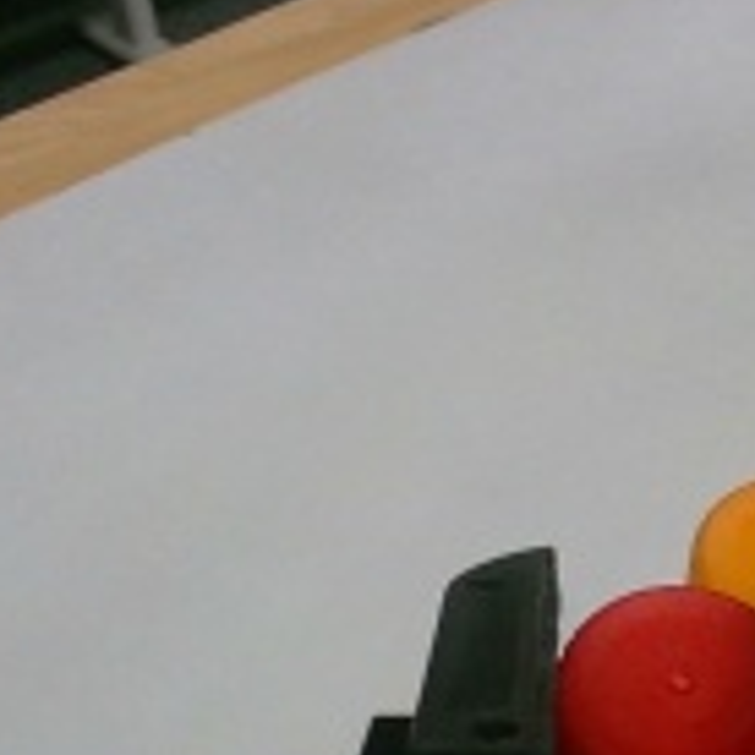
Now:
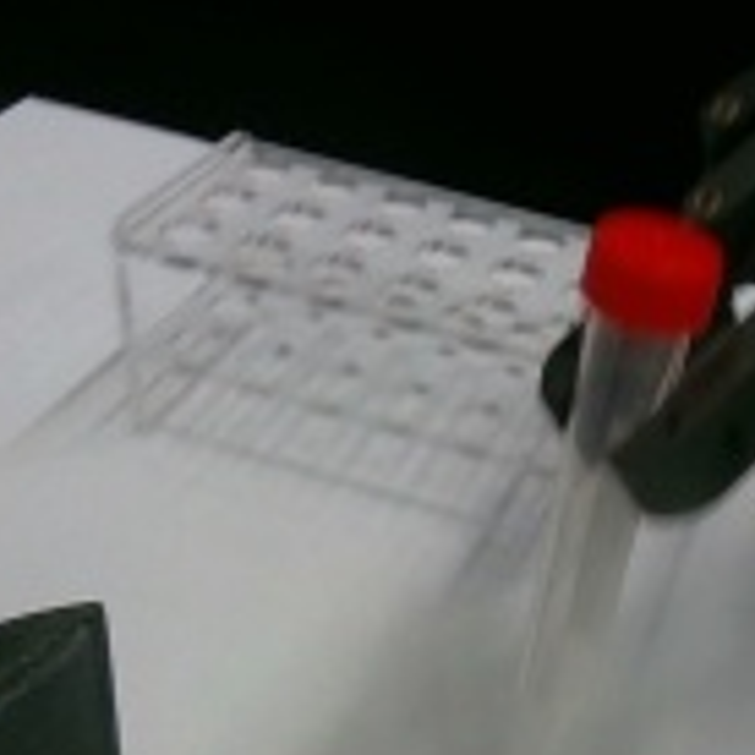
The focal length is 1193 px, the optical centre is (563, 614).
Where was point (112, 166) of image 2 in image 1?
out of view
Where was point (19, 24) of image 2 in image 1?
out of view
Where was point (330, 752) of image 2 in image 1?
out of view
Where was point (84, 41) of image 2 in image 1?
out of view
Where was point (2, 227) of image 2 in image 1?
out of view
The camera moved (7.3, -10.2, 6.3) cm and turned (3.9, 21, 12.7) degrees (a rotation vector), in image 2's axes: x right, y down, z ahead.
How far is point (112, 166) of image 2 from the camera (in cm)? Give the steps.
Match in image 1: out of view, so can't triangulate
Estimated depth ≈ 52.9 cm
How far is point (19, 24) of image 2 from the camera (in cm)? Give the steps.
Match in image 1: out of view, so can't triangulate
Estimated depth ≈ 126.4 cm
